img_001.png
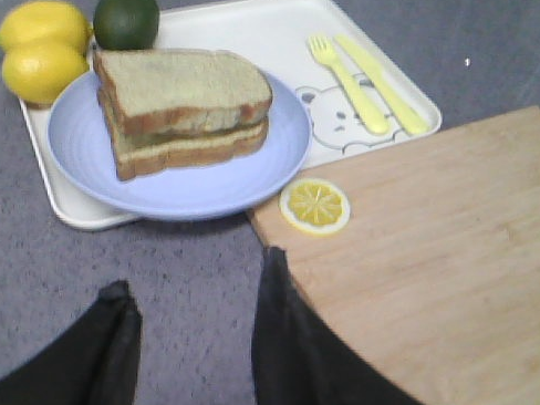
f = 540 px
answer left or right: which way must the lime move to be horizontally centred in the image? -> Right.
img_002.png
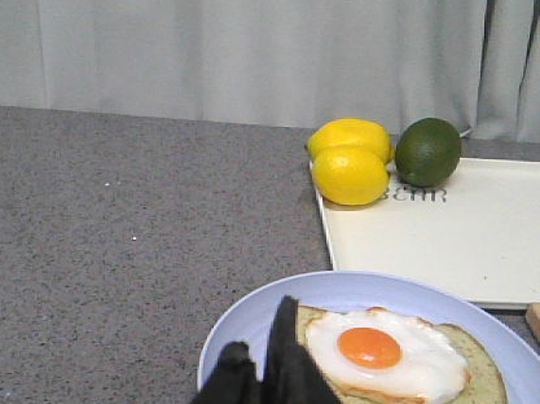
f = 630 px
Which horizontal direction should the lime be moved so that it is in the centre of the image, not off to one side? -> Left.
